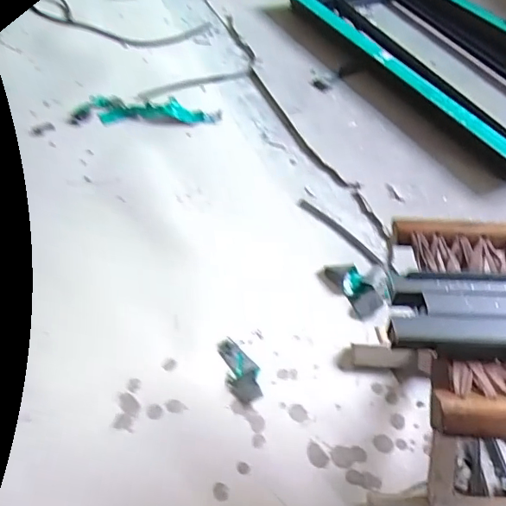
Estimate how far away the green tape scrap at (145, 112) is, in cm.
103.2
